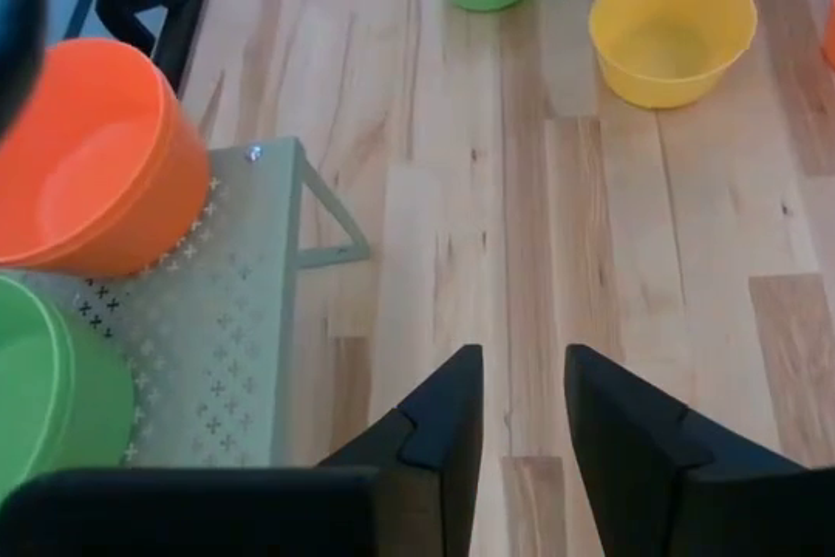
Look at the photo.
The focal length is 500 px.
The green bowl @ x=56, y=378 is fixed in place; which horizontal direction should the yellow mini bowl @ x=671, y=44 be shifted to reach it?
A. left
B. right

A. left

With the yellow mini bowl @ x=671, y=44 as the destination, does the green bowl @ x=56, y=378 travel closer to the camera or farther from the camera?
A. farther
B. closer

A. farther

Which way, up or down in the image, would the yellow mini bowl @ x=671, y=44 have to slide to end up at the green bowl @ x=56, y=378?
A. up
B. down

B. down

